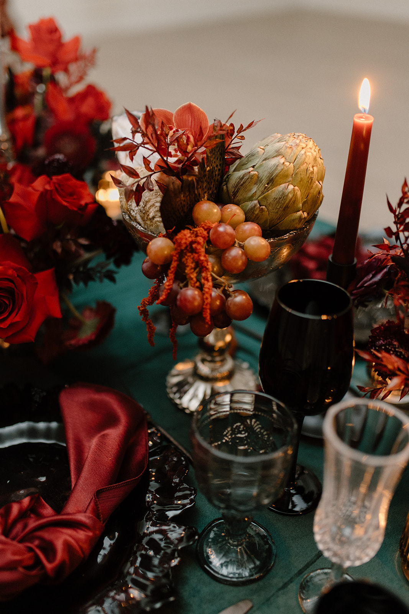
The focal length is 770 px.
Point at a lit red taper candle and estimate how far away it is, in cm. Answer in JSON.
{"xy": [353, 184], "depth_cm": 75.1}
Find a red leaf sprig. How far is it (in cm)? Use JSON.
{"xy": [173, 144], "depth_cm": 68.2}
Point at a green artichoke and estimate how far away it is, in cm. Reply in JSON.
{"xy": [277, 182], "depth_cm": 70.6}
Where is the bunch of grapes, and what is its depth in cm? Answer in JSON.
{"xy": [221, 260], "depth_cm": 68.6}
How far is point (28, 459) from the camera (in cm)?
73.6
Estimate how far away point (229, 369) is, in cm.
92.7
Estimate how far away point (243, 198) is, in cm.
72.1
